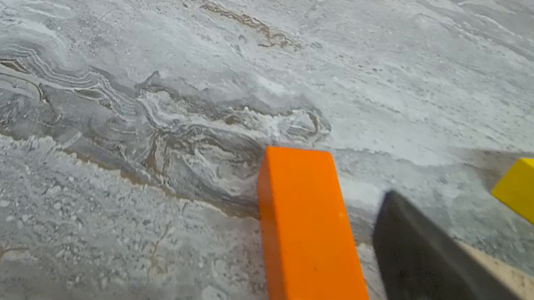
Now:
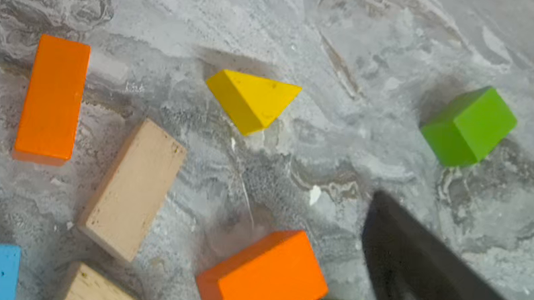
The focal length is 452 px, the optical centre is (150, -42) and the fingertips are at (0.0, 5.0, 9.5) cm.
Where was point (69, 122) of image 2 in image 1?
[349, 258]
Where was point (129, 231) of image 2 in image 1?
out of view
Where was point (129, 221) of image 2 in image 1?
out of view
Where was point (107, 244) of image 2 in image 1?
out of view
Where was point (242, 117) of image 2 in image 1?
out of view
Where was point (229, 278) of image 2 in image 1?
out of view
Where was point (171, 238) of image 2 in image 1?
out of view
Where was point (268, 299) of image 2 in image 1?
out of view
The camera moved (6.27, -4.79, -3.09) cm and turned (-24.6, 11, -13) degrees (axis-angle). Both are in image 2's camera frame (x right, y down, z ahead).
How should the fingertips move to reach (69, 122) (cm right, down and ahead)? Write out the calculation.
Match in image 1: (349, 258)
Lens distortion: small
Corrected for the turn = (349, 258) rotated by (24.6, -11, 13) degrees = (191, 42)
Disparity in x = 191 - 69 = 122 px
Pixels from centre = 191 - 150 = 41 px
Depth = (focal length * move right - pixels from centre * move ahead) / disparity = (452 * 6.27 - 41 * (-3.09)) / 122 = (2834.04 - (-126.69)) / 122 = 2960.73 / 122 = 24.3 cm
Right of the camera ≈ -4.4 cm
Down from the camera ≈ 8.3 cm
From the fingertips = (right, down, depth) - fingertips = (-4.4, 8.3, 24.3) - (0.0, 5.0, 9.5) = (-4.4, 3.3, 14.8) cm
Between the fingers? no
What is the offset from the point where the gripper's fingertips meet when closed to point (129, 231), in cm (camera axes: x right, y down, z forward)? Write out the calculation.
Match in image 1: out of view, so can't triangulate
Depth ≈ 22.2 cm
Right of the camera ≈ -1.0 cm
Down from the camera ≈ 12.6 cm
From the fingertips = (right, down, depth) - fingertips = (-1.0, 12.6, 22.2) - (0.0, 5.0, 9.5) = (-1.0, 7.6, 12.7) cm
Between the fingers? no
